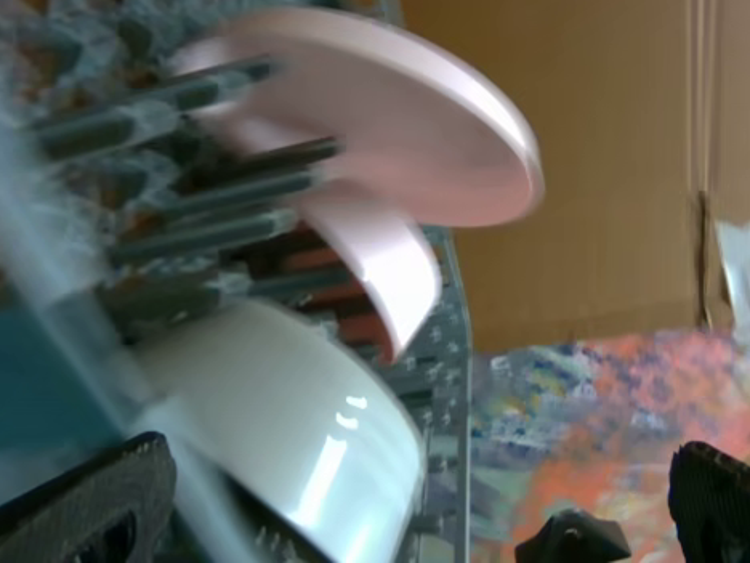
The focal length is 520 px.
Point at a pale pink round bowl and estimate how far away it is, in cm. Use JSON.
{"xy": [367, 58], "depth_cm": 18.7}
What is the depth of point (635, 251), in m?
0.759
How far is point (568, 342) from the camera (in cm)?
83.8
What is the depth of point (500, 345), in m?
0.853
